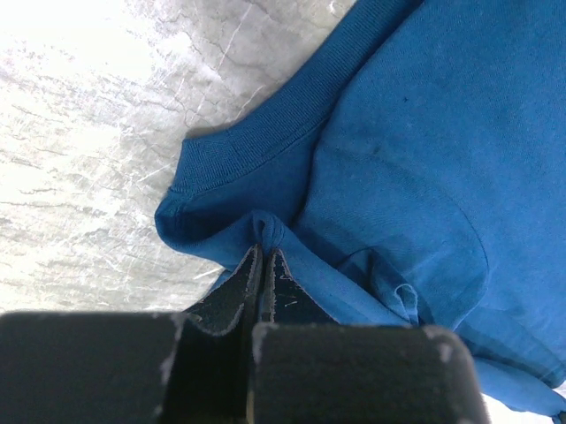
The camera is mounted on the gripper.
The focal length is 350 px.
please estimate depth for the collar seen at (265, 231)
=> approximately 145 mm
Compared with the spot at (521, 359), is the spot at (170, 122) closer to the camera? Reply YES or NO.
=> YES
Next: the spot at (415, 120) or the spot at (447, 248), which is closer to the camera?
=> the spot at (415, 120)
